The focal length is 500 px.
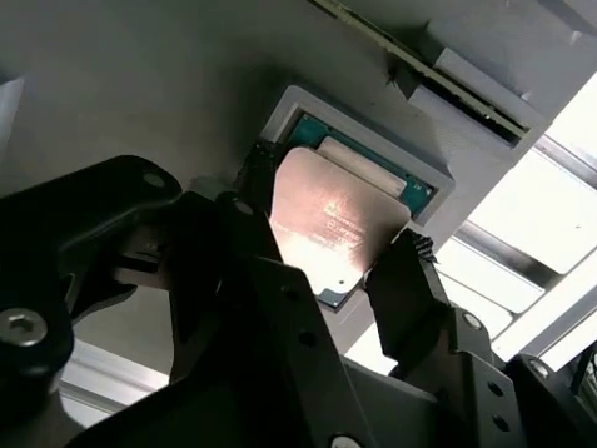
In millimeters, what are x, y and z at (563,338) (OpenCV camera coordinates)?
(110, 47, 203)

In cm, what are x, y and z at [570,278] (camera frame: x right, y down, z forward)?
(10.4, 2.1, 18.8)

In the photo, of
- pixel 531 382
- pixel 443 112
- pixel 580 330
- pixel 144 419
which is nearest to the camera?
pixel 144 419

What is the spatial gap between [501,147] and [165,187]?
0.09 meters

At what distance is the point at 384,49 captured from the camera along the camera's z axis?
0.461 feet

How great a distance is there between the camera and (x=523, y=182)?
16.8cm

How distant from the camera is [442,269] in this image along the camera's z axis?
186 mm

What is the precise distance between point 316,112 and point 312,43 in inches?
0.78

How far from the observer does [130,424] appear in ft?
0.20

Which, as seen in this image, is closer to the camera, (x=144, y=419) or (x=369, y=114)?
(x=144, y=419)

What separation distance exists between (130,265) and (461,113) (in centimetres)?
8.7

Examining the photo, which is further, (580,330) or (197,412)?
(580,330)

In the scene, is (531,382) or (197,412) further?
(531,382)

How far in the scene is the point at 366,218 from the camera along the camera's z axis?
0.15 meters

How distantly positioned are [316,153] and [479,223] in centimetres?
7.2

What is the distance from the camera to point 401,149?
0.14m

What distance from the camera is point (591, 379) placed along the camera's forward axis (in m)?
1.03

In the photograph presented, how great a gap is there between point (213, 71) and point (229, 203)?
0.05 m

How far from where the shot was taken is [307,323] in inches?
3.26

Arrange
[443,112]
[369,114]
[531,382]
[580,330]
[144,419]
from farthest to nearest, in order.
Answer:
[580,330], [369,114], [443,112], [531,382], [144,419]

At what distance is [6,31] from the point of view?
0.14 meters

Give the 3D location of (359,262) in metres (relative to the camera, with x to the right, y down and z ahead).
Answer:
(0.019, 0.012, 0.155)
